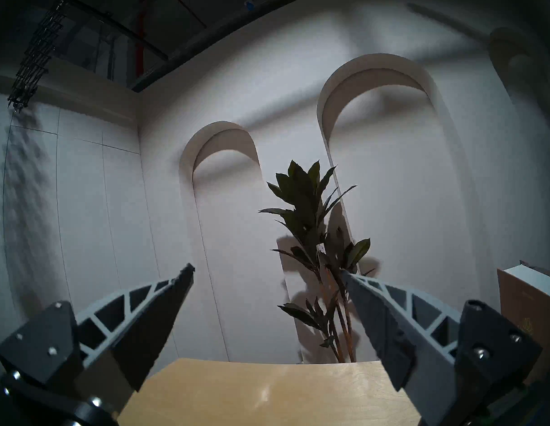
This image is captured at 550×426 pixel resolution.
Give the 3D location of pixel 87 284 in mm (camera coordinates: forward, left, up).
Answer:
(1336, 1317, -499)

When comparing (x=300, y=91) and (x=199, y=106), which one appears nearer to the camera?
(x=300, y=91)

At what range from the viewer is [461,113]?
114.3 centimetres

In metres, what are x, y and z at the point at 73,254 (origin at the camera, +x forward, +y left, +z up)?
(1.296, 1.392, -0.288)

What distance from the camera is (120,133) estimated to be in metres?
1.87

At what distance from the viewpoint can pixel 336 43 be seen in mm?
1436

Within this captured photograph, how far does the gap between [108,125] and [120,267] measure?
1273 mm

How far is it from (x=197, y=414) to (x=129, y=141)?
227.6 centimetres

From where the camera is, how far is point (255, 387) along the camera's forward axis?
0.53 m

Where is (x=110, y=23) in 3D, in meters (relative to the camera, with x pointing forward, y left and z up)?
(1.191, 1.192, 1.390)

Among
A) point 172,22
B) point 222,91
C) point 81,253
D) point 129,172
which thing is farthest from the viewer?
point 172,22

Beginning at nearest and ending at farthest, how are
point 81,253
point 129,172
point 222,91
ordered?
point 81,253, point 222,91, point 129,172

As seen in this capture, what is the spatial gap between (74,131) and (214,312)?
192.6cm

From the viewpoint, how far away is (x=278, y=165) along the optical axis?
157.1 cm

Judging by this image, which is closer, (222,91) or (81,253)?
(81,253)

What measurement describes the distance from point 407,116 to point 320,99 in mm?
620

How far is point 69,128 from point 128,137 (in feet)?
1.90

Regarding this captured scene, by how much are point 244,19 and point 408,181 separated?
1.95 meters

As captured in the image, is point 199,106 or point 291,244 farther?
point 199,106

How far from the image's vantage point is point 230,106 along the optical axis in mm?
1736

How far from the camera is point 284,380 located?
53.5 cm

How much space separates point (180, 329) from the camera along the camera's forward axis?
73.51 inches

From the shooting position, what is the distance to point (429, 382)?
0.06 m
